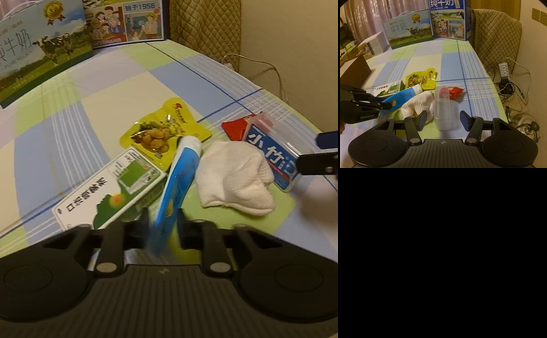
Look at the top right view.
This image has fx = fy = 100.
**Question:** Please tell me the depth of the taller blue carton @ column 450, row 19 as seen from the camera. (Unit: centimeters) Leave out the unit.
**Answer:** 42.4

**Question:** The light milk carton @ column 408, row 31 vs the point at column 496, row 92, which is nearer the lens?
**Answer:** point at column 496, row 92

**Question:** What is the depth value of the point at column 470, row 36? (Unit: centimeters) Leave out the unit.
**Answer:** 50.4

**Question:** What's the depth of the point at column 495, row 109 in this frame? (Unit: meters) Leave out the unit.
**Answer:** 0.220

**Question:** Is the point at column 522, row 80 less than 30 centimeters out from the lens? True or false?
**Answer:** False.

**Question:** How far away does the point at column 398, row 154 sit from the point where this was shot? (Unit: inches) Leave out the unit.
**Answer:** 1.6

